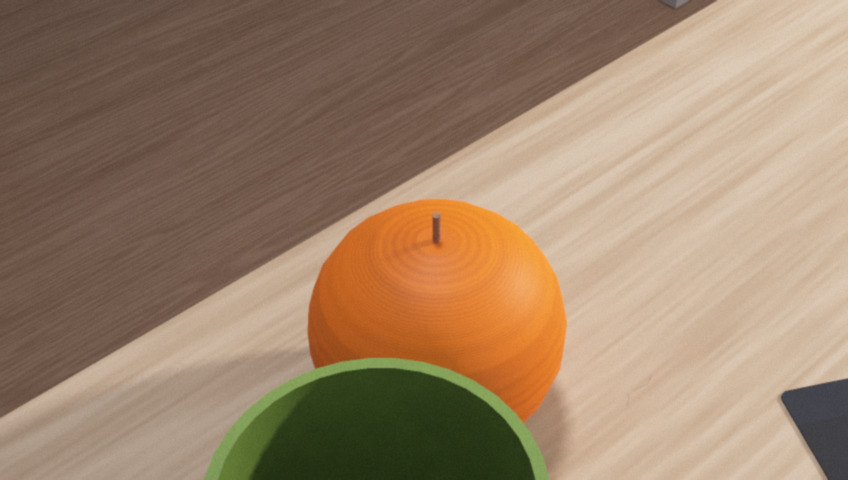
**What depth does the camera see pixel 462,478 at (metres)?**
0.283 m.

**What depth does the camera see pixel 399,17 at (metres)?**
1.945 m.

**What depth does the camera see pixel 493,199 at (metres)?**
0.450 m.

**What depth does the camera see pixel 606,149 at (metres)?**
0.472 m.

